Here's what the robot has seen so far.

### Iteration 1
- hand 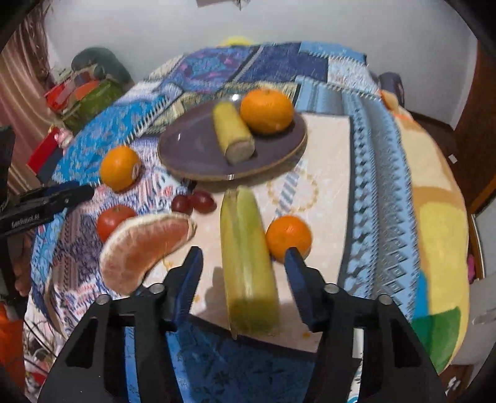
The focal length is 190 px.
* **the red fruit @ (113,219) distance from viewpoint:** 152 mm.

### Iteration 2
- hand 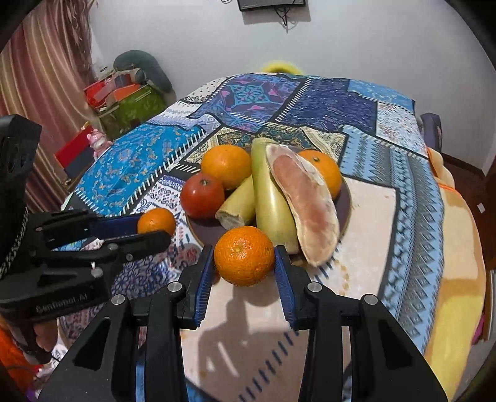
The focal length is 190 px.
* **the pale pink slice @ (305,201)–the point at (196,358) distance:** 166 mm.
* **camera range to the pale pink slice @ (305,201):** 150 mm.

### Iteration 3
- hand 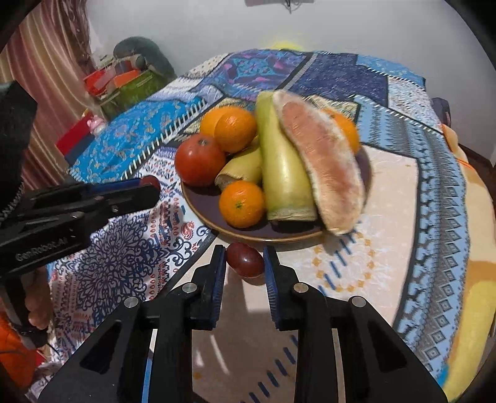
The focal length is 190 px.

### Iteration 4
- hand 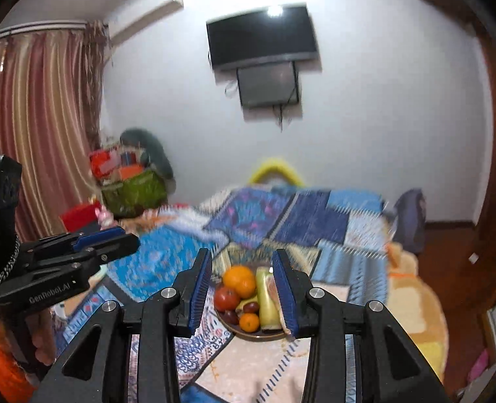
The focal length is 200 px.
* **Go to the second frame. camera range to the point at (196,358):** 122 mm.
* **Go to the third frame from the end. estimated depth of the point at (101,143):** 718 mm.

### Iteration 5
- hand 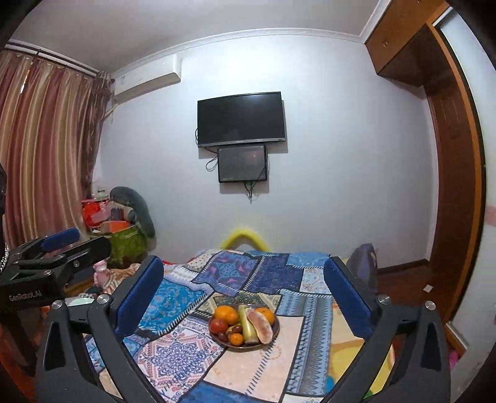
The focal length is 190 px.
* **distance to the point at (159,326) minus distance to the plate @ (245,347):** 57 mm.
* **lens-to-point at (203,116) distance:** 1493 mm.
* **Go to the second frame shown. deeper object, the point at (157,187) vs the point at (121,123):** The point at (121,123).
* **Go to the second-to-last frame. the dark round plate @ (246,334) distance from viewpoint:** 275 mm.
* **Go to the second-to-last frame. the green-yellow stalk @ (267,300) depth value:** 302 mm.
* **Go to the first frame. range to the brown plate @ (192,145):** 236 mm.
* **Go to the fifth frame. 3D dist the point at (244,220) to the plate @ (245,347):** 1274 mm.
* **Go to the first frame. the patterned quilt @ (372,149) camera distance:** 195 mm.
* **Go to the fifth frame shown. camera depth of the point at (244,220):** 1623 mm.
